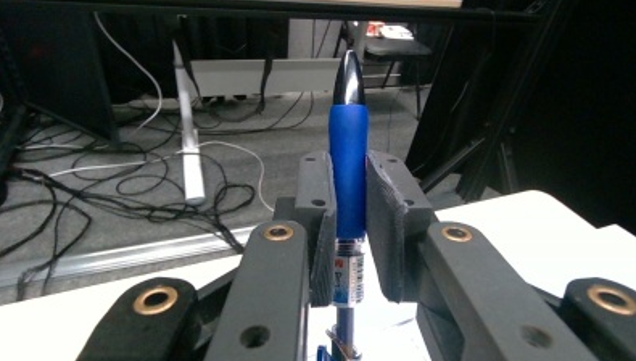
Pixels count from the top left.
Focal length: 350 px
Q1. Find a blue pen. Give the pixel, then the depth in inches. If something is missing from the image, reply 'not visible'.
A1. column 348, row 179, 4.2 inches

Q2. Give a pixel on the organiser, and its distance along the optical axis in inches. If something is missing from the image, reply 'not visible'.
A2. not visible

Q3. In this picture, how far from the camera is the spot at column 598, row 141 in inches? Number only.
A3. 36.7

